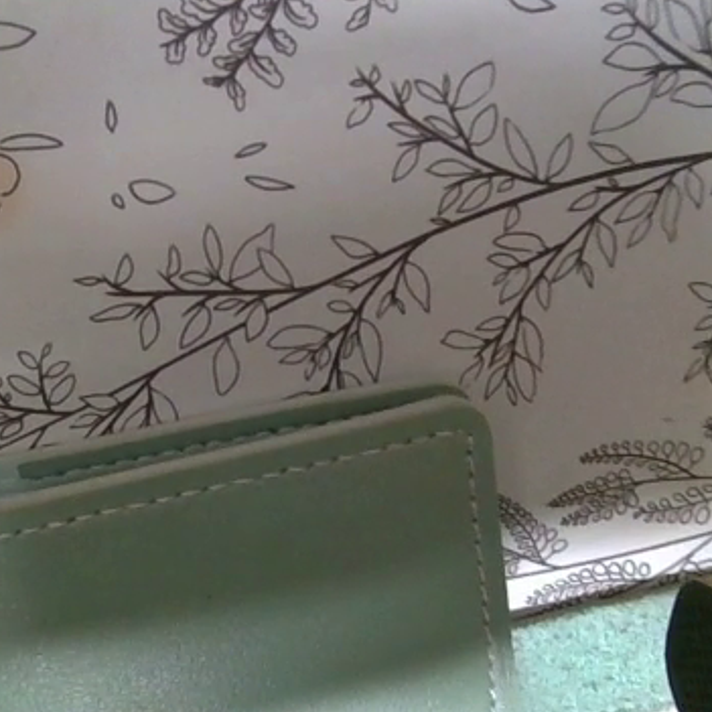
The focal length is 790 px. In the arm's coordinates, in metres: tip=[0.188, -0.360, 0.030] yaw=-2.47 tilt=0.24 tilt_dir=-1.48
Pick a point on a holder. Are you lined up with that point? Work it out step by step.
Holder: at (222, 615)
Going straight down, the gripper lands at: (278, 599)
Error right in the picture ≈ -0.006 m
Error up in the picture ≈ -0.001 m
Picture right, in the arm's axes = (cos(yaw), sin(yaw)) = (cos(-2.47), sin(-2.47)) = (-0.783, -0.622)
Picture up, in the arm's axes = (-sin(yaw), cos(yaw)) = (0.622, -0.783)
Move = error right × picture right + error up × picture up = -0.006 × (-0.783, -0.622) + (-0.001) × (0.622, -0.783) = (0.004, 0.005) m
New position = tip + move = (0.188, -0.360) + (0.004, 0.005) = (0.192, -0.355) m
Distance to move = √(0.004² + 0.005²) = 0.006 m
Lined up (within 0.02 m)? 0.006 < 0.02, so yes
